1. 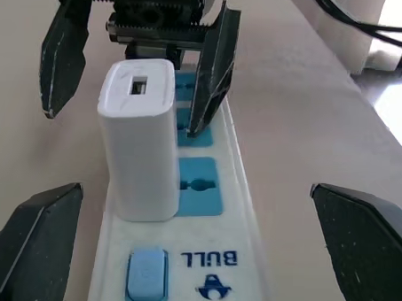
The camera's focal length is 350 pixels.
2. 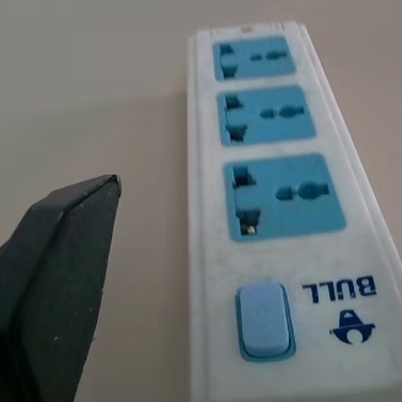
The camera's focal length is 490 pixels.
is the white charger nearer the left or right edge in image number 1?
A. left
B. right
A
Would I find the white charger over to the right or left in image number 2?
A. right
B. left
A
